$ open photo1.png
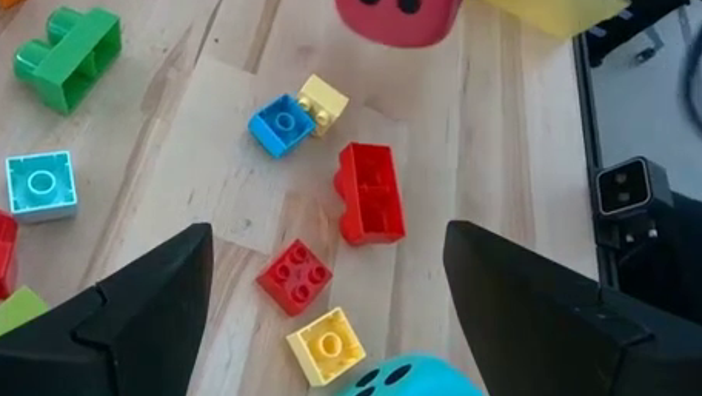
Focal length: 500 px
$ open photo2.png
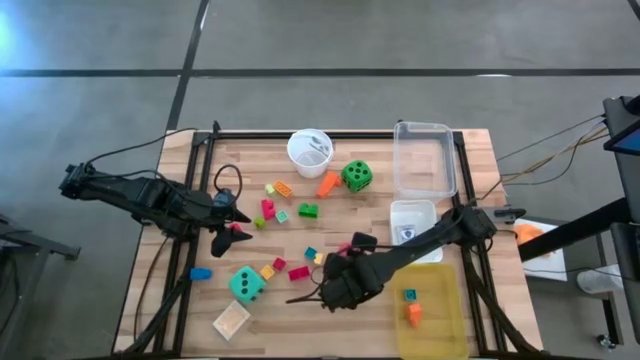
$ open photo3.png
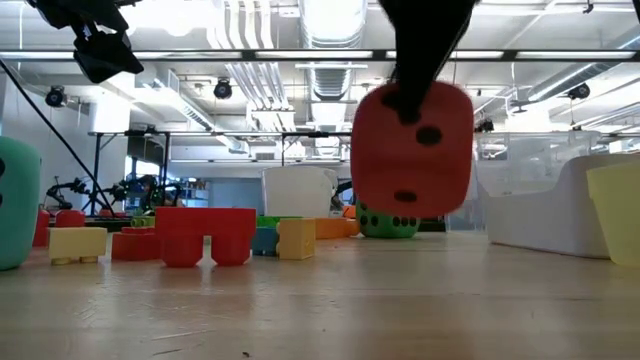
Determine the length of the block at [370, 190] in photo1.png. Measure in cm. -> 6.5 cm
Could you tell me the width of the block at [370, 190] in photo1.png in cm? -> 3.9 cm
